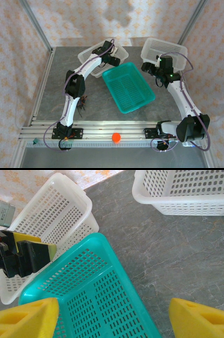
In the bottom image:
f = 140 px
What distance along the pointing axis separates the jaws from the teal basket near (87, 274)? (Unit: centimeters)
around 22.1 cm

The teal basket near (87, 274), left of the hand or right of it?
left

